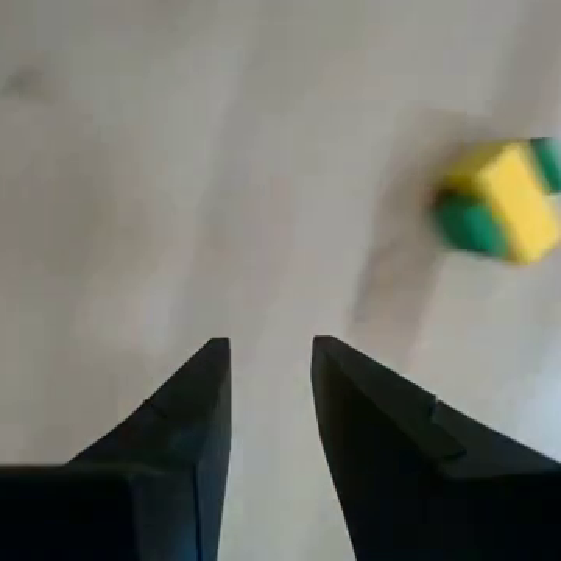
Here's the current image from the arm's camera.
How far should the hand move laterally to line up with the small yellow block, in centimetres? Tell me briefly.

From here, 12.6 cm right.

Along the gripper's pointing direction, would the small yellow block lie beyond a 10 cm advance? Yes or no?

yes

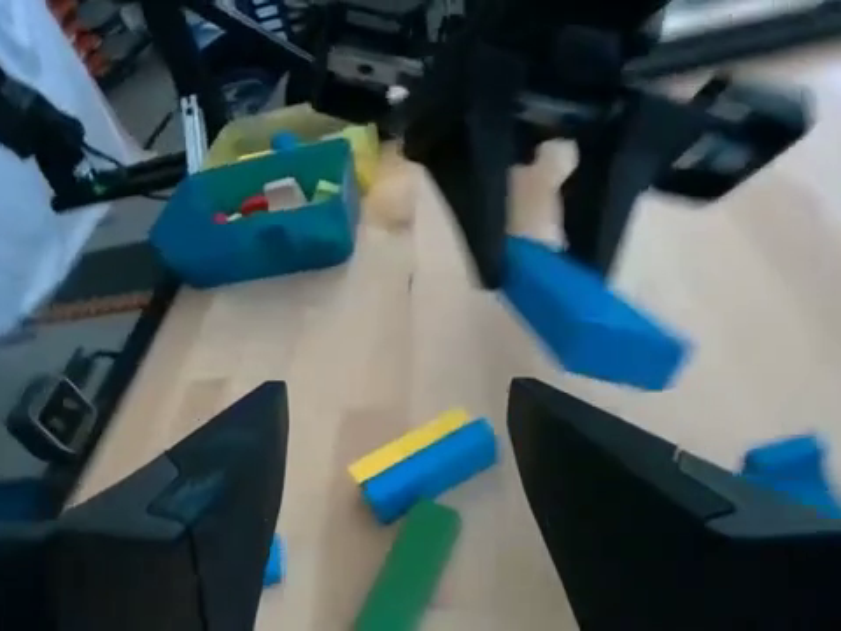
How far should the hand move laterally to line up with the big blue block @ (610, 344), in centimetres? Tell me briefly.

From here, 5.5 cm right.

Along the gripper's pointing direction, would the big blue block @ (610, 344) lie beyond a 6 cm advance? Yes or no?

no

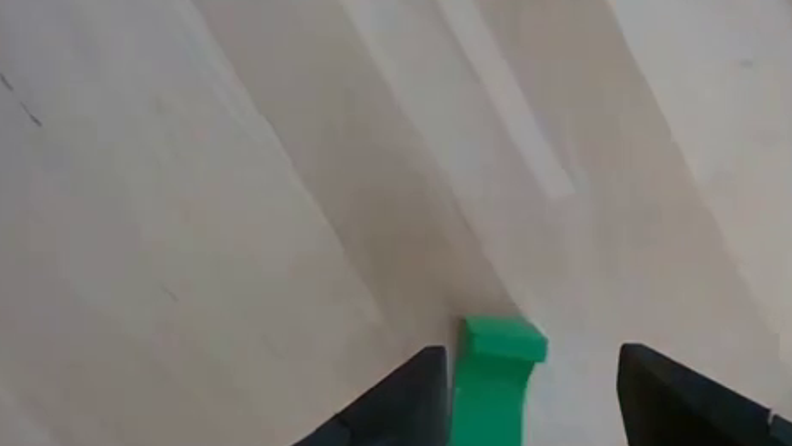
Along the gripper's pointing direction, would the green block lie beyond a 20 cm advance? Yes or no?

no

